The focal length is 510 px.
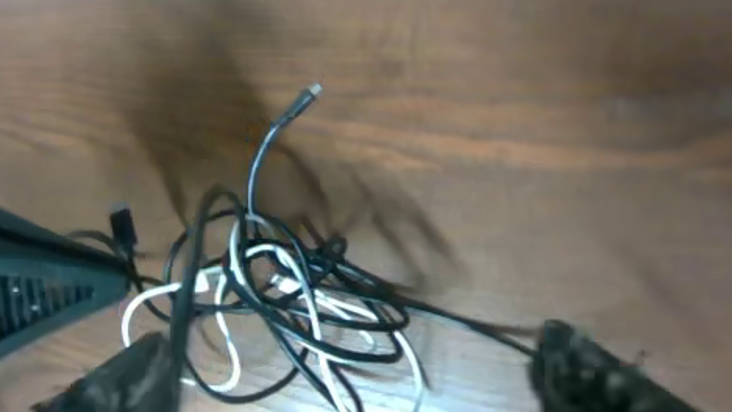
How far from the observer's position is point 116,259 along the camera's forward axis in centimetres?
24.8

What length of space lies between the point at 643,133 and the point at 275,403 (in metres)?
0.30

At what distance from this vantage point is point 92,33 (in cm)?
45.6

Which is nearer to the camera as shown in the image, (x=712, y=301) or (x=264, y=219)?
(x=712, y=301)

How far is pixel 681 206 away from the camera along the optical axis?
30.2 centimetres

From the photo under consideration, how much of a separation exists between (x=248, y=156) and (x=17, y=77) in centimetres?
28.2

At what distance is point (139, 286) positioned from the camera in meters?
0.39

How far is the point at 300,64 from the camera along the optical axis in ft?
1.27

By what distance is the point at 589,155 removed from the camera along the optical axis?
1.050ft

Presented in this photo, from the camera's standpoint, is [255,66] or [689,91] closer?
[689,91]

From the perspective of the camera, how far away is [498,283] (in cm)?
32.5

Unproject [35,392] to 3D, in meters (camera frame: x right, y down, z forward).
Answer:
(-0.281, 0.159, 0.416)

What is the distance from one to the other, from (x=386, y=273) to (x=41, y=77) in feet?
1.27

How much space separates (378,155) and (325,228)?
0.06 meters

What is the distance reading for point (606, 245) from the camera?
31.0cm

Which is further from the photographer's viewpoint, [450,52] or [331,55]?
[331,55]

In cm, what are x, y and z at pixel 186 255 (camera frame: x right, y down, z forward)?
(-14.0, 3.8, 38.7)
